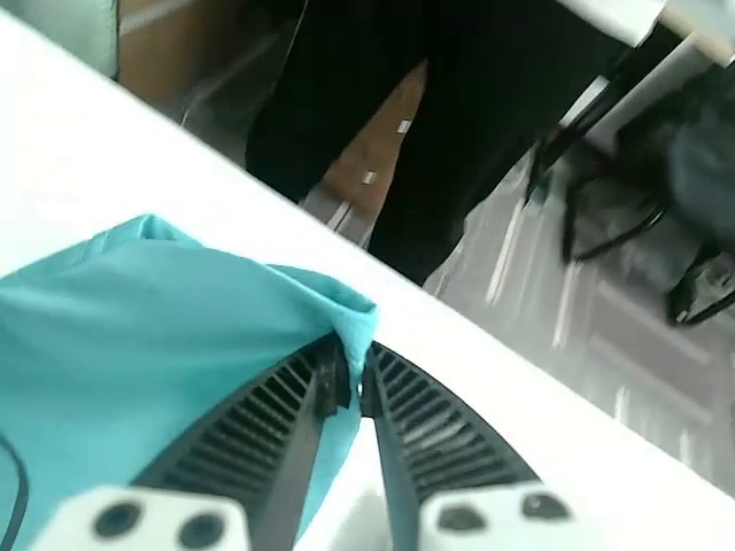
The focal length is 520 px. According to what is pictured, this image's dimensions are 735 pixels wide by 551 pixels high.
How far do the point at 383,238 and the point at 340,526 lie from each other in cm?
56.7

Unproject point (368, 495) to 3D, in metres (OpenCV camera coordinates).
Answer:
(-0.007, 0.131, 0.309)

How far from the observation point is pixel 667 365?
60.77 inches

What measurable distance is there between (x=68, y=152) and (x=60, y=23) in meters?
0.759

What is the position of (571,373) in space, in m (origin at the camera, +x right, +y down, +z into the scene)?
(0.507, 0.258, 1.371)

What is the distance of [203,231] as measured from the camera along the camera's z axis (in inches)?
14.05

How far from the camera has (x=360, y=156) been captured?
120.9cm

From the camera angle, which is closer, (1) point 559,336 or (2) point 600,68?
(2) point 600,68

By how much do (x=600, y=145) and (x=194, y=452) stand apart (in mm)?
1864

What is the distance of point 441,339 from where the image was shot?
391 mm

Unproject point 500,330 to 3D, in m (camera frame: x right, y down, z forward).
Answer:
(0.315, 0.141, 1.346)

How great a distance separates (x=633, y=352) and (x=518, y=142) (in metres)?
1.121

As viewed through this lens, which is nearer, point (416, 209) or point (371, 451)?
point (371, 451)

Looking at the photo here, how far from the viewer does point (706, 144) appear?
142.9cm

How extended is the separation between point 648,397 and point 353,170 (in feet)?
3.344

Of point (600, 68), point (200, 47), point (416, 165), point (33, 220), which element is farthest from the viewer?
point (200, 47)

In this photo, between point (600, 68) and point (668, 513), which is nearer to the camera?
point (668, 513)

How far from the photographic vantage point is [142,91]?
1.175m

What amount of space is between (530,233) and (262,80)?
0.899 m

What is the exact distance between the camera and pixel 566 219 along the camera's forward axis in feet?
5.545

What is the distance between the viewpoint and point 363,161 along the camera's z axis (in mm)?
1216

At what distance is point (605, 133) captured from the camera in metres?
1.687

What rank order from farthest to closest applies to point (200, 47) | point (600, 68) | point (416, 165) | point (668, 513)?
1. point (200, 47)
2. point (416, 165)
3. point (600, 68)
4. point (668, 513)
